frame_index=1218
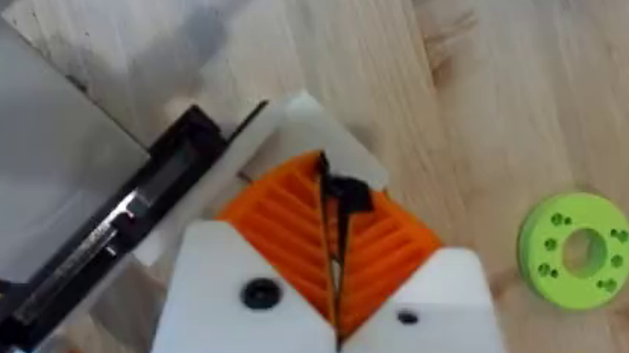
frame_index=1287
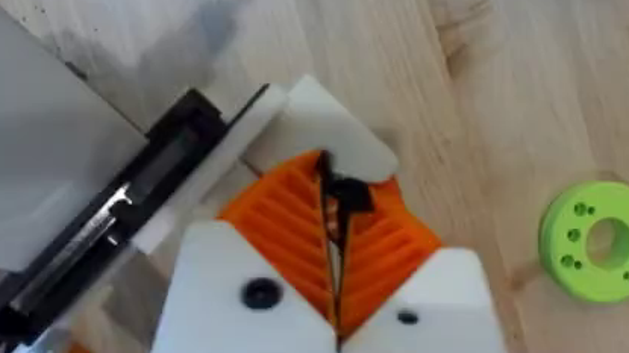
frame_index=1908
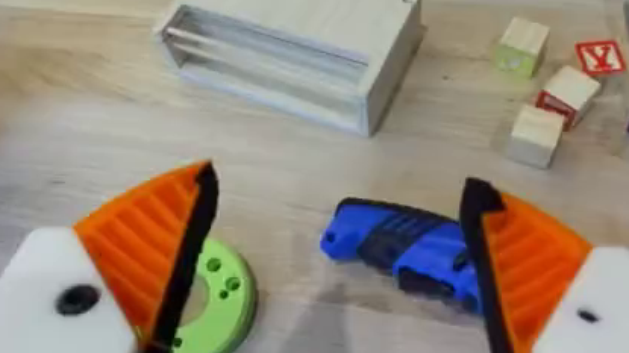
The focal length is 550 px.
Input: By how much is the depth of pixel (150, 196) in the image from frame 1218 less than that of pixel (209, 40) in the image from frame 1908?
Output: 10.1 in
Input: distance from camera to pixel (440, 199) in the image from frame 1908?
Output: around 15.5 in
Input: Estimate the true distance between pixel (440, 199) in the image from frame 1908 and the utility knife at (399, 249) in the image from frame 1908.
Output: around 2.7 in
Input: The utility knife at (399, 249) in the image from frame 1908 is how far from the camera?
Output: around 13.6 in
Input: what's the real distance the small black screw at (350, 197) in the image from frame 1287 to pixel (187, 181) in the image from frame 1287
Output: around 2.1 in
